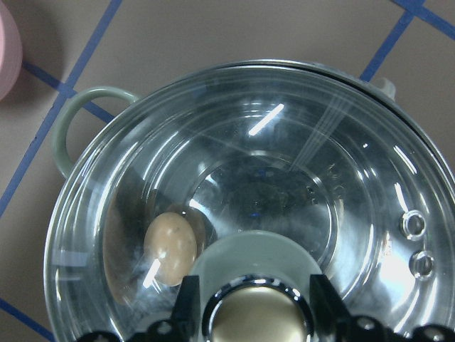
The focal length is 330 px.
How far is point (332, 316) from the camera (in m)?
0.11
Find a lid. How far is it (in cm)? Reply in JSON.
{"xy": [291, 149], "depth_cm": 26.7}
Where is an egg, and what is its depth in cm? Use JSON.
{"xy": [169, 240], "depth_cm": 25.3}
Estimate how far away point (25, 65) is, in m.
0.33
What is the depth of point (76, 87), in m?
0.33
